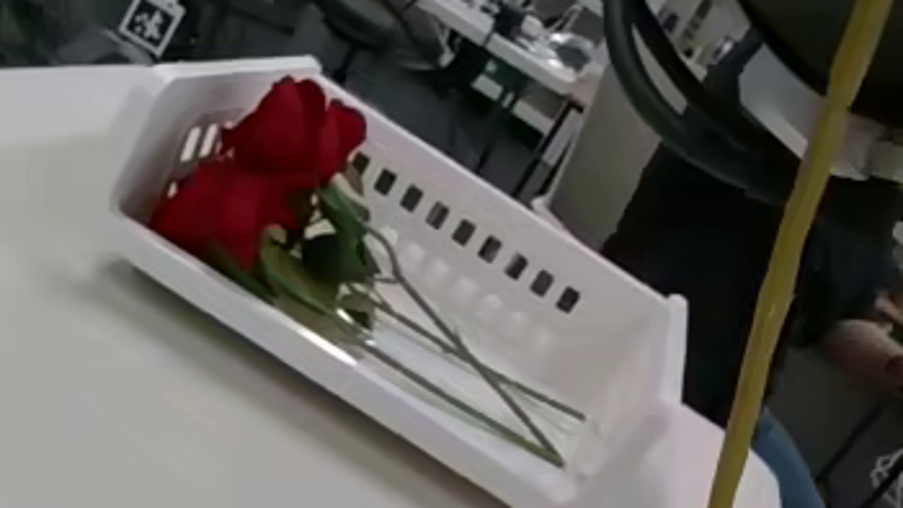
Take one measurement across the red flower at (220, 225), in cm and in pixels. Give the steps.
Real size ≈ 5.8 cm
Opposite edges: (205, 256), (247, 173)
Size in pixels = √((247 - 205)² + (256 - 173)²) = 93 px
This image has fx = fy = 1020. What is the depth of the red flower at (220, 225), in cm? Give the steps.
Distance from the camera = focal length × real size / size in pixels = 1020 × 5.8 / 93 = 63.6 cm
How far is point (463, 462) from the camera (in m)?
0.600
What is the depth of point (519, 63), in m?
2.672
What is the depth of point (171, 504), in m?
0.471
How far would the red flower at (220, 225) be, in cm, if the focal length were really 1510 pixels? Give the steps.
Distance from the camera = focal length × real size / size in pixels = 1510 × 5.8 / 93 = 94.2 cm
